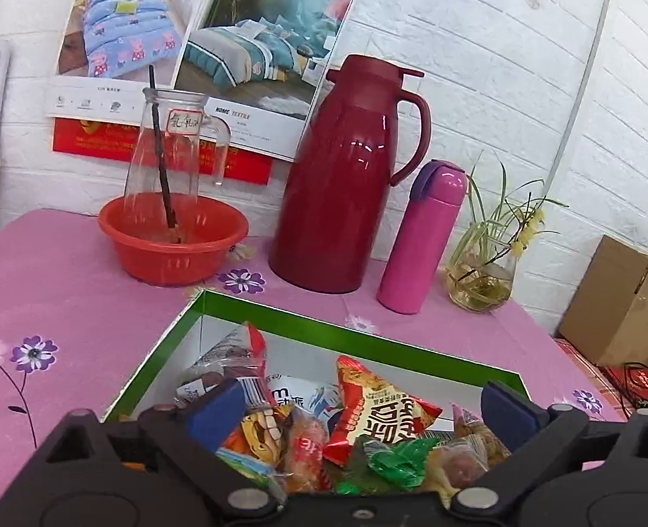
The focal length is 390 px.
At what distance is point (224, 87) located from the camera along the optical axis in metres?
0.481

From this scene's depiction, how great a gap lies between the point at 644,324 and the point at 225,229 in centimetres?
83.4

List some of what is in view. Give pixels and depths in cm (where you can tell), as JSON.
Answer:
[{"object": "pink flask", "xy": [422, 239], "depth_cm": 46.2}, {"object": "pink flowered tablecloth", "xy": [41, 301], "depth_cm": 32.7}, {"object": "dark red thermos jug", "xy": [349, 176], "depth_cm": 46.1}, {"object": "red basin", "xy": [172, 239]}, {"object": "small green foil packet", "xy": [396, 460], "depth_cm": 16.0}, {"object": "green-rimmed box", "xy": [349, 335], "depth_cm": 29.9}]

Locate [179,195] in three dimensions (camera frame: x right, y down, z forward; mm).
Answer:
(-178, -85, 448)

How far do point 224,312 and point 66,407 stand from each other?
15.3 cm

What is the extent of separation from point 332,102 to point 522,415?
1.427 ft

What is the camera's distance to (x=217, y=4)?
42.7 centimetres

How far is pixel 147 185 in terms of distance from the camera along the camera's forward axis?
1.390ft

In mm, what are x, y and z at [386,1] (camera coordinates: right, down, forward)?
(78, -384, 468)

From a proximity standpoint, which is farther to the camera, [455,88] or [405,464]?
[455,88]

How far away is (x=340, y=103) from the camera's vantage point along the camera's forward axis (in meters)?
0.445

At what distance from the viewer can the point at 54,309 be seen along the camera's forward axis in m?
0.325

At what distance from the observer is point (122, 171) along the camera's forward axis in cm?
52.5

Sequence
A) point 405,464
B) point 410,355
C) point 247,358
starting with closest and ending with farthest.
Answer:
point 405,464, point 247,358, point 410,355

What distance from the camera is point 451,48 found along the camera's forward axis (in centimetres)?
50.5

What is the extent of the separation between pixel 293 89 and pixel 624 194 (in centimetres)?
70.8

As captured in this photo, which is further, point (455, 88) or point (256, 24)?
point (455, 88)

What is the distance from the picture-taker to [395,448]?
173 millimetres
